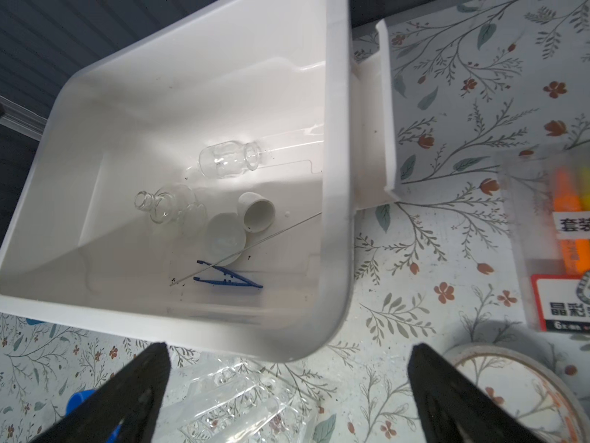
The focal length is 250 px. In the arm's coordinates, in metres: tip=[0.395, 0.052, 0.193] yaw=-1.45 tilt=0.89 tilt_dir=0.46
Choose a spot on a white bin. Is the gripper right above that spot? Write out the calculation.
White bin: pixel (242, 72)
Where the gripper would land: (296, 353)
Gap right in the picture ≈ -0.074 m
Gap up in the picture ≈ 0.231 m
Picture right, in the arm's axes = (cos(yaw), sin(yaw)) = (cos(-1.45), sin(-1.45)) = (0.121, -0.993)
Picture up, in the arm's axes = (-sin(yaw), cos(yaw)) = (0.993, 0.121)
Move = gap right × picture right + gap up × picture up = -0.074 × (0.121, -0.993) + 0.231 × (0.993, 0.121) = (0.220, 0.101) m
New position = tip + move = (0.395, 0.052) + (0.220, 0.101) = (0.615, 0.153) m
Distance to move = √(0.220² + 0.101²) = 0.242 m
Lined up (within 0.02 m)? 0.242 ≥ 0.02, so no
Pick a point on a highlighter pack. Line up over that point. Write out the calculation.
Highlighter pack: pixel (579, 196)
Where the gripper would land: (296, 353)
Gap right in the picture ≈ 0.188 m
Gap up in the picture ≈ 0.097 m
Picture right, in the arm's axes = (cos(yaw), sin(yaw)) = (cos(-1.45), sin(-1.45)) = (0.121, -0.993)
Picture up, in the arm's axes = (-sin(yaw), cos(yaw)) = (0.993, 0.121)
Move = gap right × picture right + gap up × picture up = 0.188 × (0.121, -0.993) + 0.097 × (0.993, 0.121) = (0.119, -0.175) m
New position = tip + move = (0.395, 0.052) + (0.119, -0.175) = (0.514, -0.123) m
Distance to move = √(0.119² + (-0.175)²) = 0.212 m
Lined up before moving (within 0.02 m)? 0.212 ≥ 0.02, so no
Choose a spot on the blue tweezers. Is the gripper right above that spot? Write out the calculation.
Blue tweezers: pixel (225, 271)
Where the gripper would land: (296, 353)
Gap right in the picture ≈ -0.163 m
Gap up in the picture ≈ 0.066 m
Picture right, in the arm's axes = (cos(yaw), sin(yaw)) = (cos(-1.45), sin(-1.45)) = (0.121, -0.993)
Picture up, in the arm's axes = (-sin(yaw), cos(yaw)) = (0.993, 0.121)
Move = gap right × picture right + gap up × picture up = -0.163 × (0.121, -0.993) + 0.066 × (0.993, 0.121) = (0.046, 0.170) m
New position = tip + move = (0.395, 0.052) + (0.046, 0.170) = (0.441, 0.222) m
Distance to move = √(0.046² + 0.170²) = 0.176 m
Lined up (within 0.02 m)? 0.176 ≥ 0.02, so no
